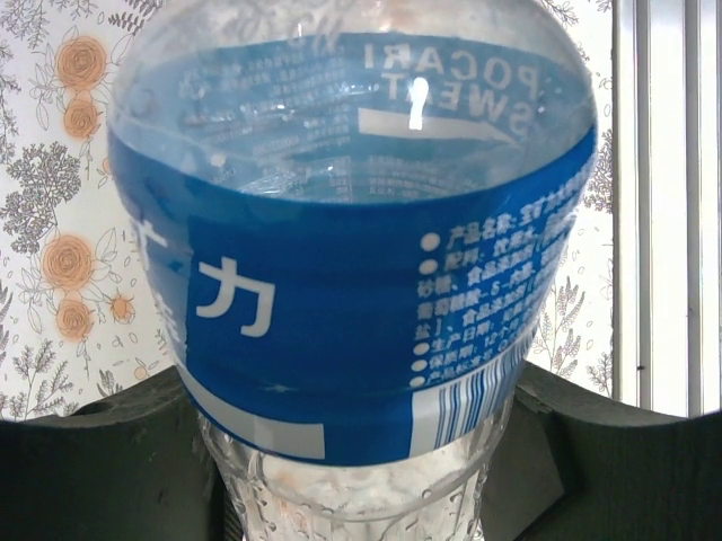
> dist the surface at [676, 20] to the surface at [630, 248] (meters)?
0.149 metres
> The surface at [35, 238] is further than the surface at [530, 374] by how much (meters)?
My estimate is 0.230 metres.
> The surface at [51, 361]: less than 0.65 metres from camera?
yes
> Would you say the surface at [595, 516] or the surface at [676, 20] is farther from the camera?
The surface at [676, 20] sits farther back.
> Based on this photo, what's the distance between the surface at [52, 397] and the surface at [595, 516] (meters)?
About 0.370 metres, straight-line.
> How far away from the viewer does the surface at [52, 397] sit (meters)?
That's 0.321 metres.
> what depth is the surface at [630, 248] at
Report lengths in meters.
About 0.281 metres.
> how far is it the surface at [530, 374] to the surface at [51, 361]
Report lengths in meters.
I'd say 0.350 metres.
